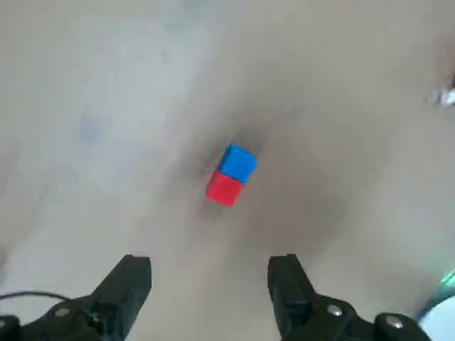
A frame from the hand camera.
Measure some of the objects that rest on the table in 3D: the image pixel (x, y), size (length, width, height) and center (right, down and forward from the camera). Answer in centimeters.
red cube: [221, 188]; [3.7, 3.4, 3.6]; [-0.6, 2.0, 35.1] cm

